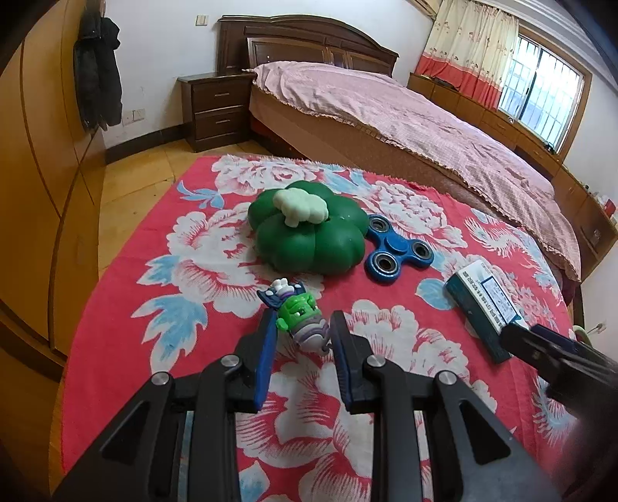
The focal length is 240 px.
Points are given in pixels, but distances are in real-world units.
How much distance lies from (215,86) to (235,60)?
1.488 feet

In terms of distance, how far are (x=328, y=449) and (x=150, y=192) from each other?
4.389 feet

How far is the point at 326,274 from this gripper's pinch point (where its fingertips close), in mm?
47

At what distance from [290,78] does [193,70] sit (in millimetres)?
744

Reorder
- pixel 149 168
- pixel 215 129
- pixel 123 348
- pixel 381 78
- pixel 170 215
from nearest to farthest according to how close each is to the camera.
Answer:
pixel 123 348 → pixel 170 215 → pixel 149 168 → pixel 215 129 → pixel 381 78

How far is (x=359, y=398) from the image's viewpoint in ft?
0.202

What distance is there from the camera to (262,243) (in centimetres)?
15.6

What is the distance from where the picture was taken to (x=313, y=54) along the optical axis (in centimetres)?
146.5

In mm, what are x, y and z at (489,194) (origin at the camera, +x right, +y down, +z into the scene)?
(582, -194, 569)

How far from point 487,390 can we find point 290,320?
0.159 m

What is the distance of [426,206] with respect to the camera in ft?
0.855

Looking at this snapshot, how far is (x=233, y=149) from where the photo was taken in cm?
141.6

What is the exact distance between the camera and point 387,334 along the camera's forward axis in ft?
0.474

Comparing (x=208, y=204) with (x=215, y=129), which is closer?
(x=208, y=204)

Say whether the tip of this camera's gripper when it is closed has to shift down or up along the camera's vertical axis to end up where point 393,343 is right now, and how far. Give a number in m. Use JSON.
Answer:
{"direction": "down", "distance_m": 0.023}

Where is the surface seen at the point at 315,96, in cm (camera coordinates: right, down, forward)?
(4.6, -77.6, 97.1)

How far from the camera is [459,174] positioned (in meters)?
0.615

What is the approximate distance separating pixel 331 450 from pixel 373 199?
23.2 centimetres

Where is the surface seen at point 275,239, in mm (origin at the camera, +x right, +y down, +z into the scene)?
(-20, -11, 153)

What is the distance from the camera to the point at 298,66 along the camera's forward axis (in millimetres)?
1286

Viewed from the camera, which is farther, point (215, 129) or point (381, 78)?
point (381, 78)

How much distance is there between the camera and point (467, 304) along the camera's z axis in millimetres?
159

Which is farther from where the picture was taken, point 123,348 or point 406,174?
point 406,174

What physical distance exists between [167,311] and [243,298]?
0.052 metres

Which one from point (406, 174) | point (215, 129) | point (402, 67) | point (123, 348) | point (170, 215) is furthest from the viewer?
point (402, 67)

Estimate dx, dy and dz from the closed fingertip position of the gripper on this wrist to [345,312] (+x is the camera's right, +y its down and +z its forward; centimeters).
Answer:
(2.6, 0.3, 2.1)

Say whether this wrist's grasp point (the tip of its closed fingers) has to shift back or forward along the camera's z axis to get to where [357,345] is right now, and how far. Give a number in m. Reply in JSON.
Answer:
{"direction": "back", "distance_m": 0.044}
